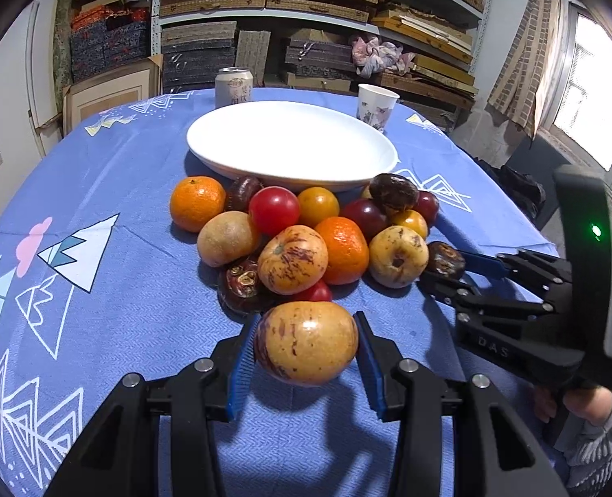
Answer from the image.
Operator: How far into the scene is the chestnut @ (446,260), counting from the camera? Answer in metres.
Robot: About 0.179 metres from the camera.
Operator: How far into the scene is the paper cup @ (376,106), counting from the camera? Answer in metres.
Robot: About 0.362 metres from the camera.
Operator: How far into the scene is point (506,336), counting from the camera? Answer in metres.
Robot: About 0.099 metres from the camera.
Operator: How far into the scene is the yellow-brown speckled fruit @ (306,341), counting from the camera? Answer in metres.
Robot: About 0.088 metres from the camera.
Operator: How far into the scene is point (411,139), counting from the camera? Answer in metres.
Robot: About 0.431 metres from the camera.
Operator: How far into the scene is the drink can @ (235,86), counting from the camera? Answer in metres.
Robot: About 0.332 metres from the camera.
